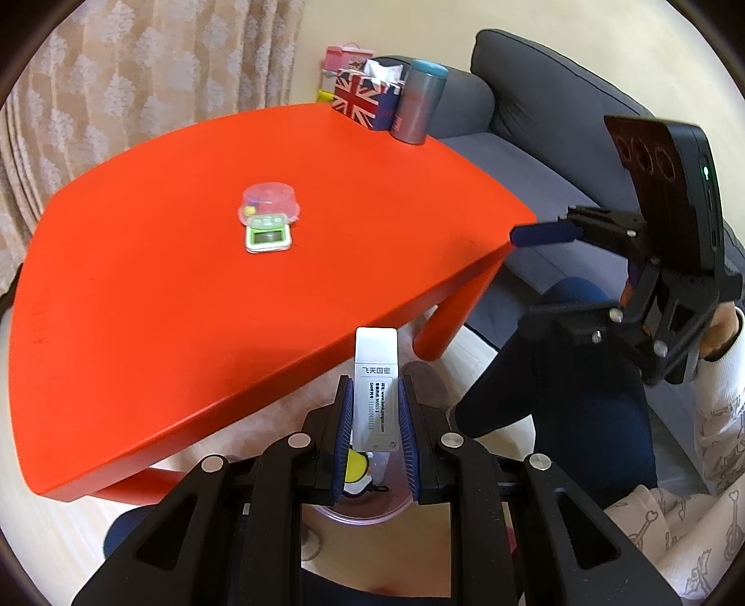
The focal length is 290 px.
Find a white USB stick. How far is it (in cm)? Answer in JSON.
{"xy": [376, 432], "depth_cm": 11.5}
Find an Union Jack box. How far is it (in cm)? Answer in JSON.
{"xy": [368, 101], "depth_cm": 41.2}
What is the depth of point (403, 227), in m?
0.292
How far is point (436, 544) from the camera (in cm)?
48.5
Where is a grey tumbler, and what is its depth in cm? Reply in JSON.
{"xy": [425, 80], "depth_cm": 34.2}
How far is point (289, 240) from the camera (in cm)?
23.9
